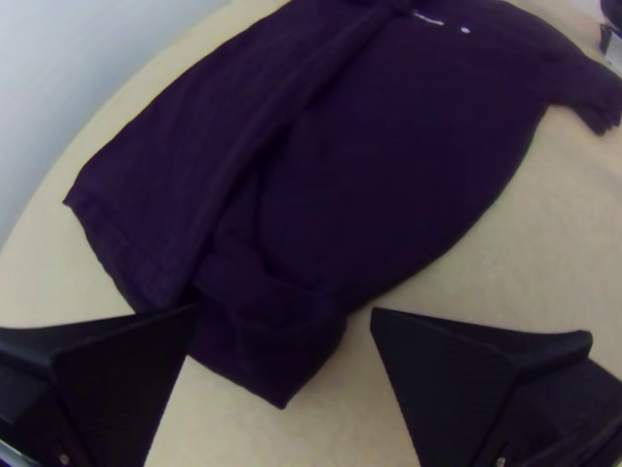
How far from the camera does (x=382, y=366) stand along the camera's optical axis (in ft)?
0.48

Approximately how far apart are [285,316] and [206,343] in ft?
0.16

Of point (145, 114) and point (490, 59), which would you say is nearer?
point (490, 59)

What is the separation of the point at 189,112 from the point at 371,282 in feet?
0.73

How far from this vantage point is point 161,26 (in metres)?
0.44

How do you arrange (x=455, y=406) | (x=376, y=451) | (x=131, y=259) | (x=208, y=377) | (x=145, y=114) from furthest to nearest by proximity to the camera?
(x=145, y=114) → (x=131, y=259) → (x=208, y=377) → (x=376, y=451) → (x=455, y=406)

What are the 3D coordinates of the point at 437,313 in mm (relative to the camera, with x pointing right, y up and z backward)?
(72, -44, -153)

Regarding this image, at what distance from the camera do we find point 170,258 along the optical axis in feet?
0.59

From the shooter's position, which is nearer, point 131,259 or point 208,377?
point 208,377

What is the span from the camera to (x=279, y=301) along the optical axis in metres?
0.15

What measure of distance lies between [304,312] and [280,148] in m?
0.12

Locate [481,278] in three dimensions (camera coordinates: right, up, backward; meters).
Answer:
(0.103, -0.026, -0.156)

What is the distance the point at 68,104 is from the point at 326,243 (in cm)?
54.5

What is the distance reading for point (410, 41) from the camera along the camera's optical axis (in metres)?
0.25

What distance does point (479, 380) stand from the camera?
5.2cm

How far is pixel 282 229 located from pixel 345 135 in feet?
0.28

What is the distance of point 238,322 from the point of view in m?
0.15

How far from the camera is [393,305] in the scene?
160 mm

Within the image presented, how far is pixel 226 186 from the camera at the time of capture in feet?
0.63

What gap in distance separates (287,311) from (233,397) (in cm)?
6.5

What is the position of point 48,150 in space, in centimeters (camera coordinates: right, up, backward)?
(-47.8, 15.9, -37.5)

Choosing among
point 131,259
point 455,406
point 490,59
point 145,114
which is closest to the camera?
point 455,406

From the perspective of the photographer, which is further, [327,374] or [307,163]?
[307,163]
